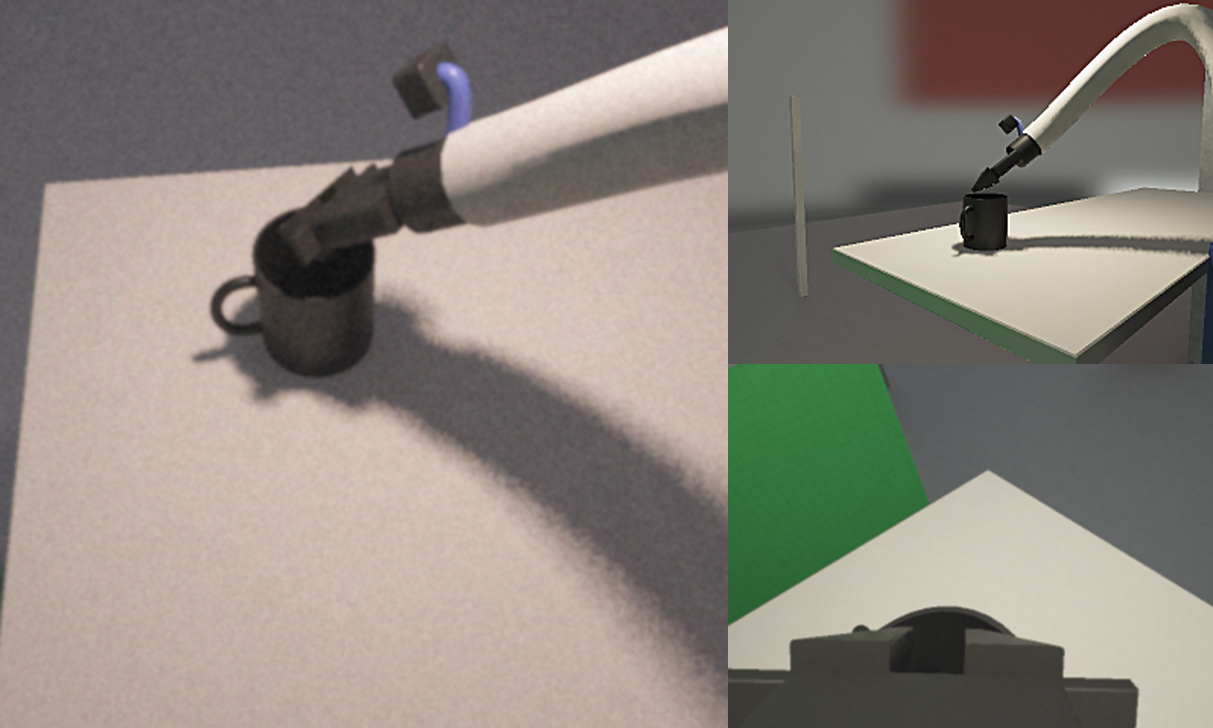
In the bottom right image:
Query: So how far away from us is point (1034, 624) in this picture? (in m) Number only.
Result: 0.260
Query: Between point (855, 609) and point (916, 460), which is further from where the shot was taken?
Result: point (916, 460)
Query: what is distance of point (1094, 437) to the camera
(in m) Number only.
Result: 1.857
